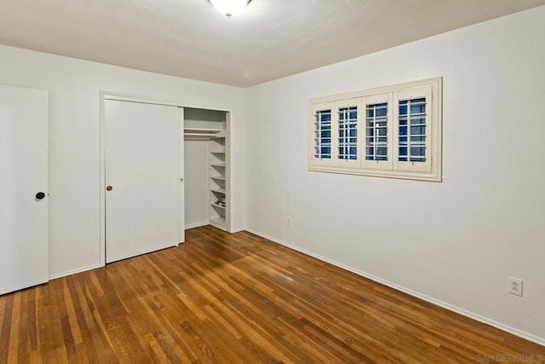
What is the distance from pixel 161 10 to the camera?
6.88ft

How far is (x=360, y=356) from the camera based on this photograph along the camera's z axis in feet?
6.52

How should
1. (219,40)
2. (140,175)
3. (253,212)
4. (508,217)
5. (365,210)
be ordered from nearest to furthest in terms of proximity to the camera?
(508,217)
(219,40)
(365,210)
(140,175)
(253,212)

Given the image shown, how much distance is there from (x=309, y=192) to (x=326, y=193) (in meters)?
0.30

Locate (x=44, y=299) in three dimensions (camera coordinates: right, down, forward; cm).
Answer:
(-222, 115, 274)

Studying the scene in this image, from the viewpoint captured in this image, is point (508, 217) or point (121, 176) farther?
point (121, 176)

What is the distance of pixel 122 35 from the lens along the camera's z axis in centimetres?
257

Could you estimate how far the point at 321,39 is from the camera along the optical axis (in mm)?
2664

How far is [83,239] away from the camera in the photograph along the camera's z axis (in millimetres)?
3402

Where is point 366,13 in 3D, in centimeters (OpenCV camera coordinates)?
(72, -129, 215)

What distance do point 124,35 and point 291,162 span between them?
2.46 m

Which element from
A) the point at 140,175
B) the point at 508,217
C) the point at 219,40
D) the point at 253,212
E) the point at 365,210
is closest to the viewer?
the point at 508,217

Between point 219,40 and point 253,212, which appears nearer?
point 219,40

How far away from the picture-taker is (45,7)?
6.79ft

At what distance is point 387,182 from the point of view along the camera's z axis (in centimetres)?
299

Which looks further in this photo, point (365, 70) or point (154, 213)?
point (154, 213)

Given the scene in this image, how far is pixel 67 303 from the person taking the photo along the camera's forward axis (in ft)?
8.80

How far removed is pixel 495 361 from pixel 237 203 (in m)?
3.80

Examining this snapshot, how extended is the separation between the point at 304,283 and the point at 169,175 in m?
2.45

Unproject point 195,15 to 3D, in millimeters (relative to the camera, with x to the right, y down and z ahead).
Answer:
(-595, -1283, 2172)

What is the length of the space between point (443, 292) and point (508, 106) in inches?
66.5

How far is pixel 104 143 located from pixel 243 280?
2393 millimetres

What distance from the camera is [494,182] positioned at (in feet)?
7.52
